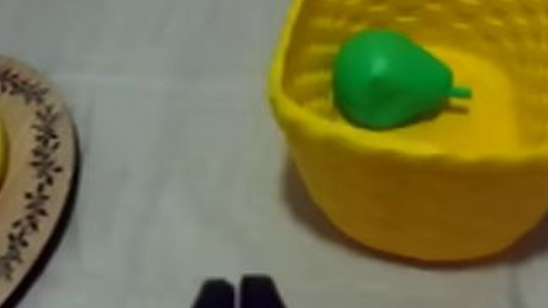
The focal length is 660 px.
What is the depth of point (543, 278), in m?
0.34
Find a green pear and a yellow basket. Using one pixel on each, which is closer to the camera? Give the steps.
Green pear: at (392, 76), depth: about 40.5 cm
Yellow basket: at (437, 192), depth: about 29.4 cm
Compare the depths: 29.4 < 40.5
Closer to the camera: yellow basket
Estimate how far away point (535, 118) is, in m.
0.40
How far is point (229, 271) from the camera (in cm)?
36.5
